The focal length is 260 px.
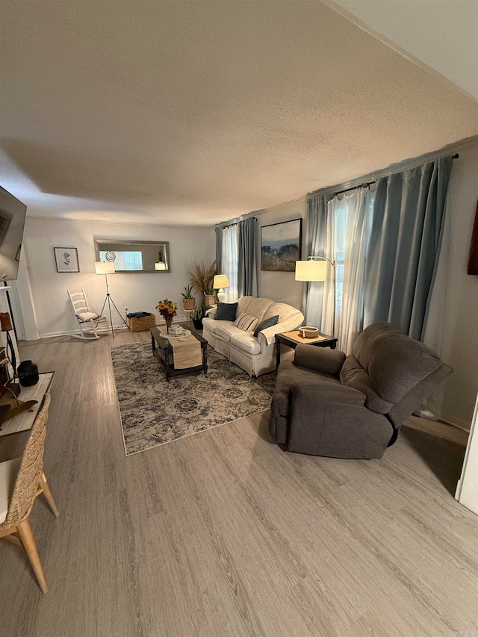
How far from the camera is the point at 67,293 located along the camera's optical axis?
5367 mm

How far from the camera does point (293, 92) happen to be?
139cm

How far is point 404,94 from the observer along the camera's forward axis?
1.41m

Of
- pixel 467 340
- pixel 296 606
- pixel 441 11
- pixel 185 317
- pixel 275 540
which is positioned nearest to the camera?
pixel 441 11

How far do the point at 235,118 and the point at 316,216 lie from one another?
209cm

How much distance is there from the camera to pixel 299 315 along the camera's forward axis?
3562mm

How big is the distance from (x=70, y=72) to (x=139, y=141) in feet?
2.34

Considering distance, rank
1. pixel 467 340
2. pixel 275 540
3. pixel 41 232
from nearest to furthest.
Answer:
pixel 275 540
pixel 467 340
pixel 41 232

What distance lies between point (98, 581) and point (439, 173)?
11.6ft

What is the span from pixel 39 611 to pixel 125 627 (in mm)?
401

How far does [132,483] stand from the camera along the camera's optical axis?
1806mm

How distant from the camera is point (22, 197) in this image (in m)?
3.49

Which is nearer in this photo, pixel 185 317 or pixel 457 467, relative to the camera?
pixel 457 467

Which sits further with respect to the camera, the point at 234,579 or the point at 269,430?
the point at 269,430

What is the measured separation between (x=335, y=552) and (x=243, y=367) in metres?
2.37

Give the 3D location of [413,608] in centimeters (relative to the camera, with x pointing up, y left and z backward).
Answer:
(-128, -77, -114)

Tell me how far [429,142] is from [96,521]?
11.5ft

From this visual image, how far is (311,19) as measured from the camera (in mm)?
965

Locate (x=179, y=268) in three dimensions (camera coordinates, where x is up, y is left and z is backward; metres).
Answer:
(1.23, 1.46, -6.36)

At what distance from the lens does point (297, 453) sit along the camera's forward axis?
2084 millimetres

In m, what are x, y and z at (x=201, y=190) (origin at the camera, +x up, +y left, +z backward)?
(1.58, 0.47, -3.21)

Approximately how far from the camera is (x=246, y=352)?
11.3 feet

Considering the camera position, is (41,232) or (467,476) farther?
(41,232)
